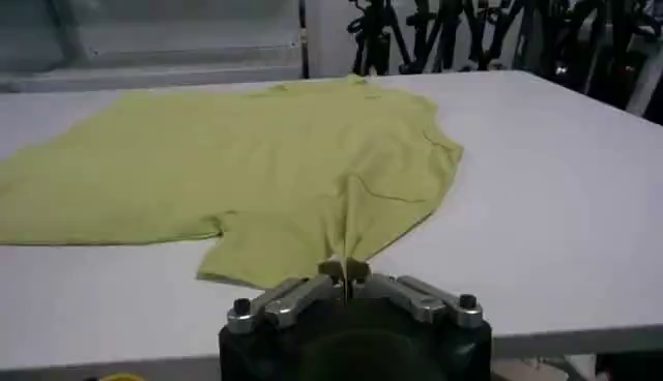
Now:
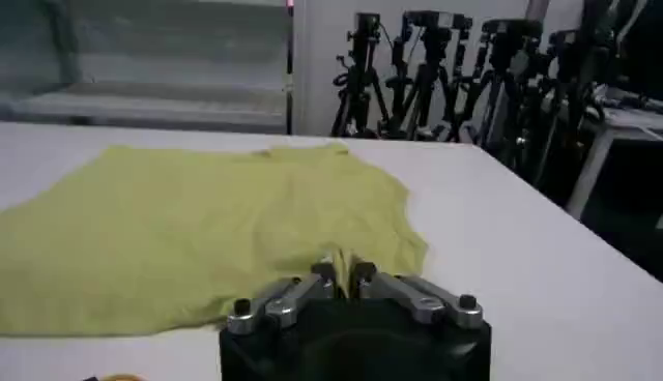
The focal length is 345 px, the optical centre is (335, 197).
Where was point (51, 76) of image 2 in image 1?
[53, 53]
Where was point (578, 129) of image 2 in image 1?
[627, 52]
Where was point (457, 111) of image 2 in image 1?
[484, 48]
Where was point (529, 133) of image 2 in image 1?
[565, 66]
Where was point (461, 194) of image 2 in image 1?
[513, 121]
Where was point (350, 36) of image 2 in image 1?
out of view
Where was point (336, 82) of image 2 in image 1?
[350, 28]
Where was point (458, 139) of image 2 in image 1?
hidden
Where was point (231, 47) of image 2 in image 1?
[235, 0]
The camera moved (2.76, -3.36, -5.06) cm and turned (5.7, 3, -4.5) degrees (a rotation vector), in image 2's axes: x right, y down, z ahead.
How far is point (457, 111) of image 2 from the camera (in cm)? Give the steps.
Match in image 1: (484, 48)
Lens distortion: small
Without the rotation = (484, 48) rotated by (-5.7, -3, 4.5) degrees = (468, 100)
Disparity in x = 468 - 457 = 11 px
Pixels from centre = 468 - 335 = 133 px
Depth = (focal length * move right - pixels from centre * move ahead) / disparity = (345 * 2.76 - 133 * (-5.06)) / 11 = (952.2 - (-672.98)) / 11 = 1625.18 / 11 = 147.7 cm
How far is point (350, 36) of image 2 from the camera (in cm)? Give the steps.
Match in image 1: out of view, so can't triangulate
Depth ~ 123.0 cm
